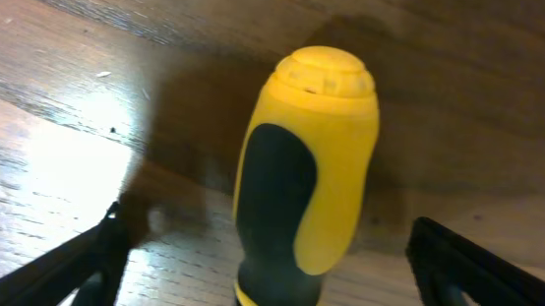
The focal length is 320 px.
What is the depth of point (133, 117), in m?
0.087
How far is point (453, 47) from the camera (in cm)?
8.5
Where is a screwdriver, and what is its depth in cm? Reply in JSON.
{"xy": [311, 137], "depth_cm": 6.0}
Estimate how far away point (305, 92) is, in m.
0.061
